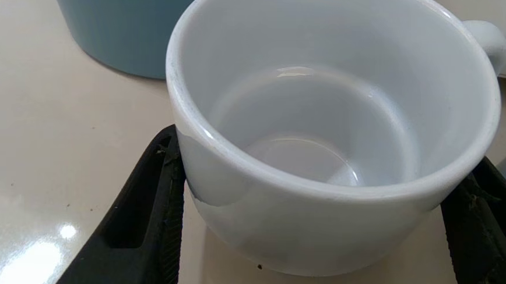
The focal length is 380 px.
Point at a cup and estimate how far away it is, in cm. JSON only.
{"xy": [332, 118], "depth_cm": 13.5}
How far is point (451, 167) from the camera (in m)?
0.071
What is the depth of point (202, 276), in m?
0.134
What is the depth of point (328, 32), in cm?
11.7
